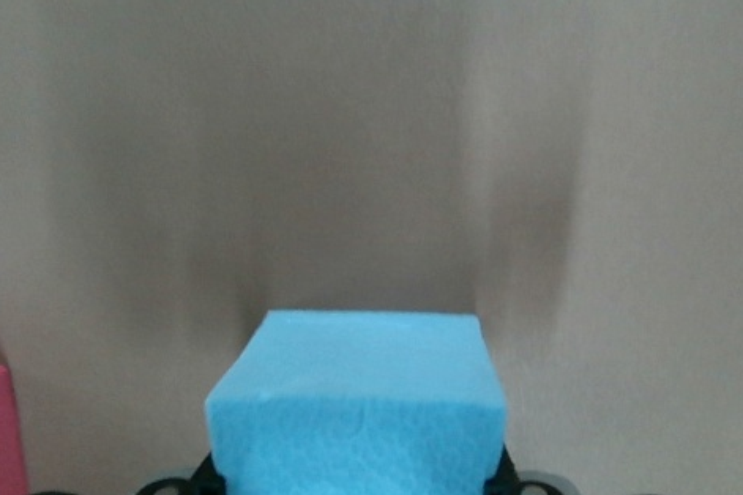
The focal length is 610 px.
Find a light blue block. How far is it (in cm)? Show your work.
Location: (355, 421)
Edges: (215, 456), (499, 456)
Size in the image = 499 − 215 = 284 px
True size ≈ 5.6 cm
Depth = focal length × true size ÷ size in the image = 610 × 5.6 ÷ 284 = 12.0 cm
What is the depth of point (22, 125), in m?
0.165
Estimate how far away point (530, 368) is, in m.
0.178
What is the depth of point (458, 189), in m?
0.168
